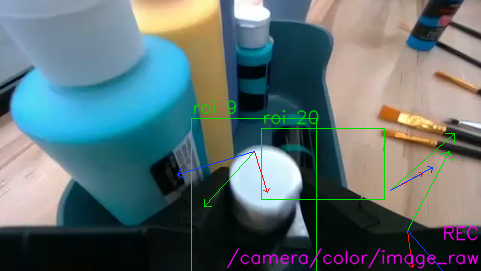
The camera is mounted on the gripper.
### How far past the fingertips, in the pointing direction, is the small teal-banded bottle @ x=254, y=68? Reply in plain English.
Around 10.6 centimetres to go.

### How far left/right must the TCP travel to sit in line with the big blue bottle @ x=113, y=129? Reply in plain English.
That's 4.1 centimetres left.

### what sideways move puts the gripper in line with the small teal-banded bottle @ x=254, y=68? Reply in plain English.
It comes to 0.1 centimetres left.

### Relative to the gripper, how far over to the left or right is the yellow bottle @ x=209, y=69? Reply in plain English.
2.6 centimetres left.

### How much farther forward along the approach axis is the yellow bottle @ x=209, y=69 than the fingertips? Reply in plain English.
That'd be 2.0 centimetres.

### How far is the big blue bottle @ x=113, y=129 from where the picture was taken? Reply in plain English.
Approximately 5.9 centimetres.

